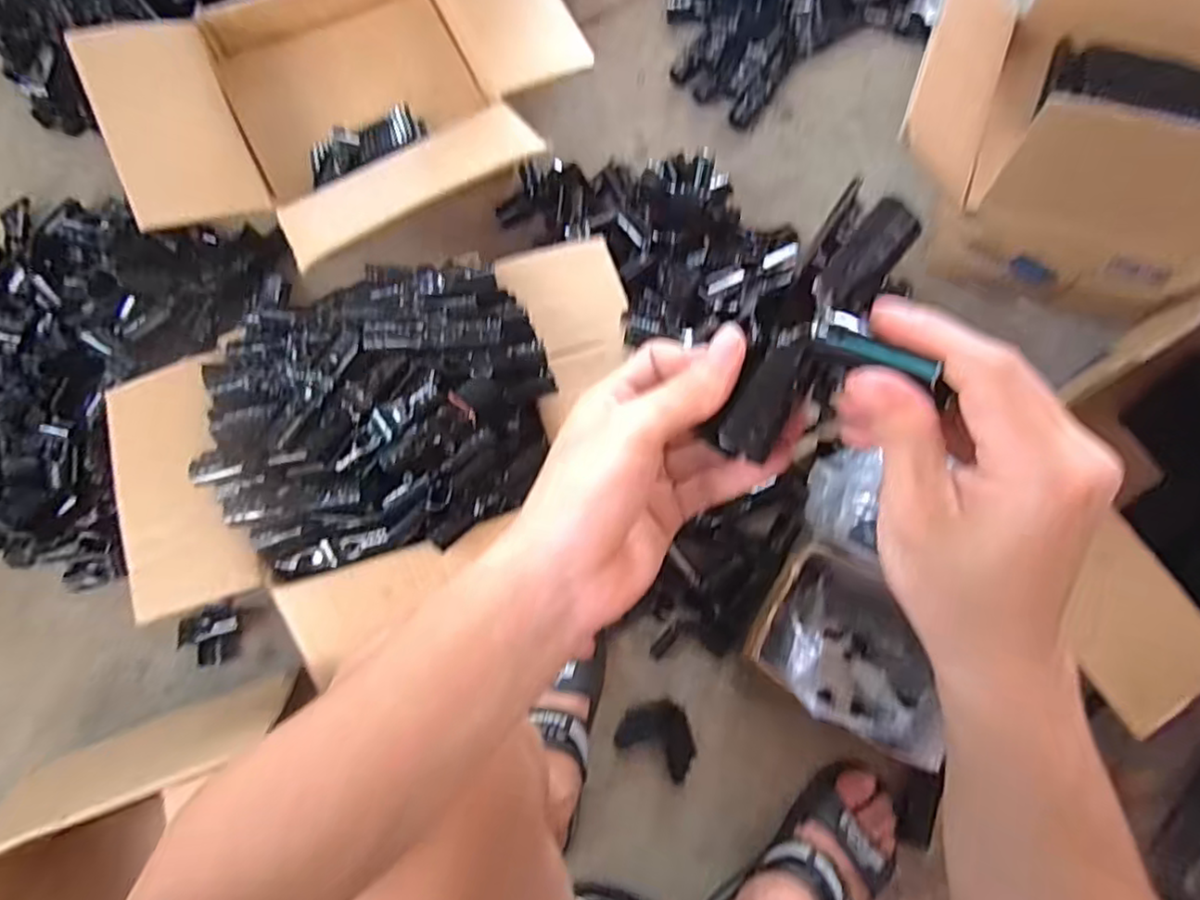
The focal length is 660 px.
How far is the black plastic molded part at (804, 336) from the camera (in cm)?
27.4
